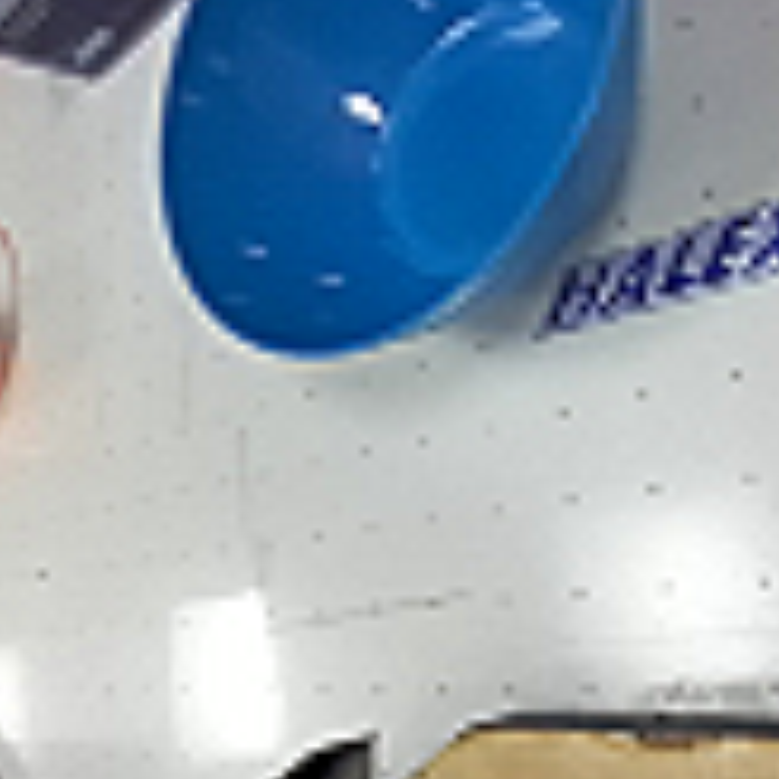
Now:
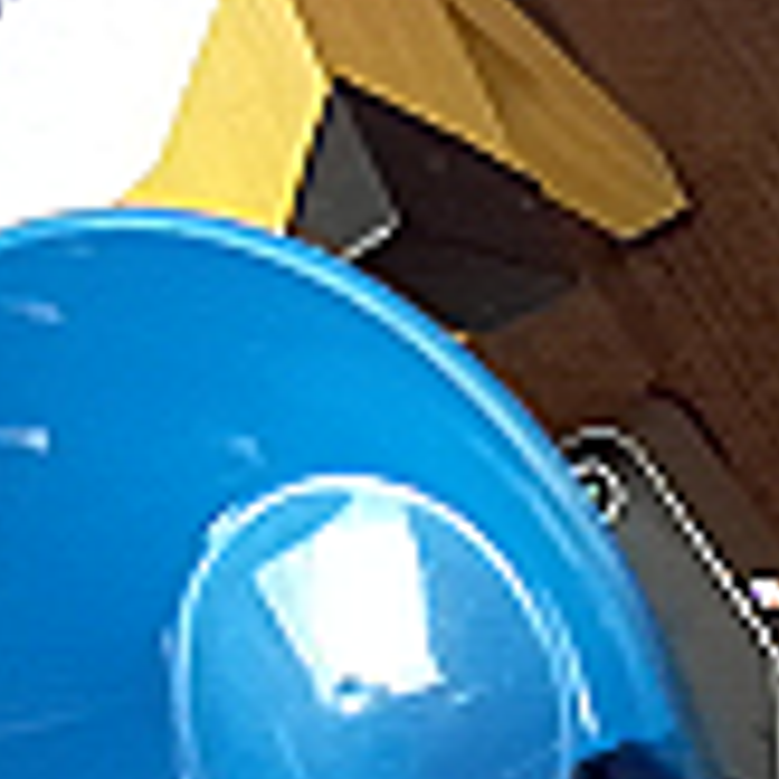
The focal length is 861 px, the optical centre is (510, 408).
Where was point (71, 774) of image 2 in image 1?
out of view
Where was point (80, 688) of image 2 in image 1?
out of view
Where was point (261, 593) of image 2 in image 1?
out of view
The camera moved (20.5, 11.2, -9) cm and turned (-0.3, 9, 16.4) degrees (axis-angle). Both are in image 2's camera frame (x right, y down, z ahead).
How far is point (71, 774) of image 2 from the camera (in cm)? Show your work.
In image 1: out of view, so can't triangulate
Estimated depth ≈ 18.2 cm
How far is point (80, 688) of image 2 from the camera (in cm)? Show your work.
In image 1: out of view, so can't triangulate
Estimated depth ≈ 18.8 cm
